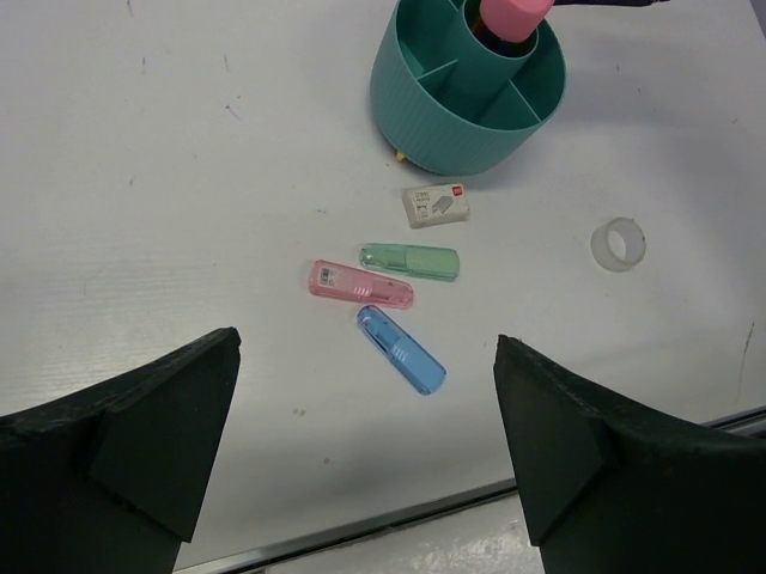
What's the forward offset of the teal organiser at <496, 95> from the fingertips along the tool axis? roughly 267 millimeters
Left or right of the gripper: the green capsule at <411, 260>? right
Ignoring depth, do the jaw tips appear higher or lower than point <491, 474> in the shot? higher
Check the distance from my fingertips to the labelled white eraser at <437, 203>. roughly 274 millimeters
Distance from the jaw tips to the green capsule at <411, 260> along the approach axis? roughly 183 millimeters
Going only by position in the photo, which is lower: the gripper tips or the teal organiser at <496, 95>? the gripper tips
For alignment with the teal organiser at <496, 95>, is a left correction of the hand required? no
